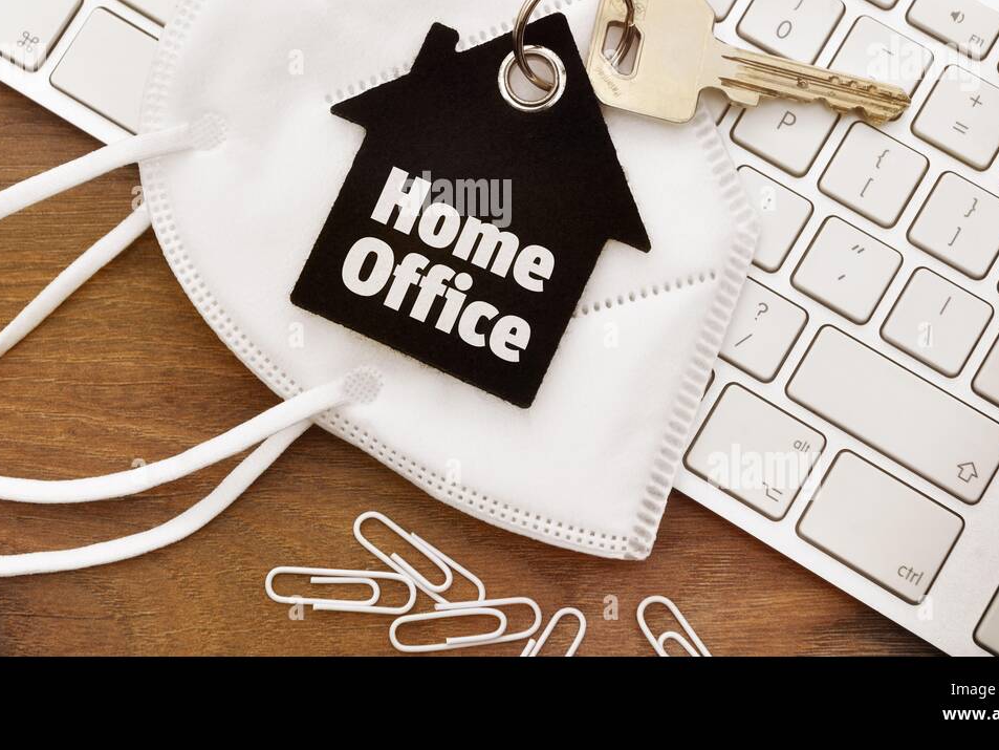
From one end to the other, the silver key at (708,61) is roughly 6.1 cm.
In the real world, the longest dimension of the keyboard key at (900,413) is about 4.2 cm.
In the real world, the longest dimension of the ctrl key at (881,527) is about 2.7 cm.
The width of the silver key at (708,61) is 2.2 cm.
